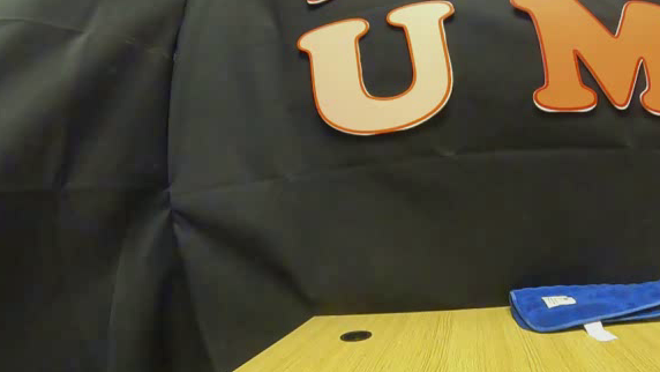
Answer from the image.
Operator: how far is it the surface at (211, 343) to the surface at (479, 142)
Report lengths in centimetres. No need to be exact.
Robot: Approx. 73 cm
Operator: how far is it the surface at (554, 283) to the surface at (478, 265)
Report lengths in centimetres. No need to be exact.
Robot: Approx. 16 cm
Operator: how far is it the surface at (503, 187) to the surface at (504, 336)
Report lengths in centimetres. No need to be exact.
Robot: Approx. 31 cm
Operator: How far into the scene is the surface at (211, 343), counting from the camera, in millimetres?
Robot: Approx. 729 mm
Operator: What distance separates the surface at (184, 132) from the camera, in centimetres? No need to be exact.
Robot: Approx. 76 cm
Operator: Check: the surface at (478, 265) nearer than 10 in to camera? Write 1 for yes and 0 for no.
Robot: 0
